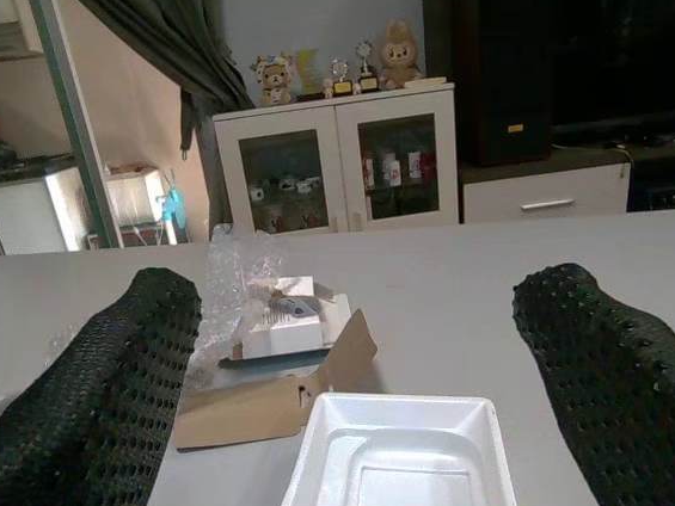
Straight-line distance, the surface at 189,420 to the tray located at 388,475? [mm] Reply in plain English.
It's about 140 mm.
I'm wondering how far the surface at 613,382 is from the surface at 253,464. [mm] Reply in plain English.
It's about 246 mm.
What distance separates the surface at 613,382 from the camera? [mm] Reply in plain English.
73 mm from the camera.
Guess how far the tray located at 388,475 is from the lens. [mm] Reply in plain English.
Somewhere near 253 mm.
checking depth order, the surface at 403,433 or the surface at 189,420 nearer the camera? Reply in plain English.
The surface at 403,433, I think.
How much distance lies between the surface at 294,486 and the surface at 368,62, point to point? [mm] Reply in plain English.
approx 1442 mm
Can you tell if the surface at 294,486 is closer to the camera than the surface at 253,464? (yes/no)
yes
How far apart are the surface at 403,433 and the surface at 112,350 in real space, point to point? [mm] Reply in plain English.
Best guess: 229 mm.
